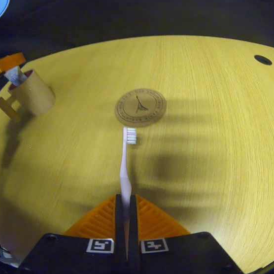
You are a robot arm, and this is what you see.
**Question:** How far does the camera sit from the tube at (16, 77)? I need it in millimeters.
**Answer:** 286 mm

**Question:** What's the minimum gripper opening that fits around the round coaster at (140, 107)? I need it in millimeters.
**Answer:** 101 mm

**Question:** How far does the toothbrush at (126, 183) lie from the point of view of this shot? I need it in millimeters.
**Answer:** 151 mm

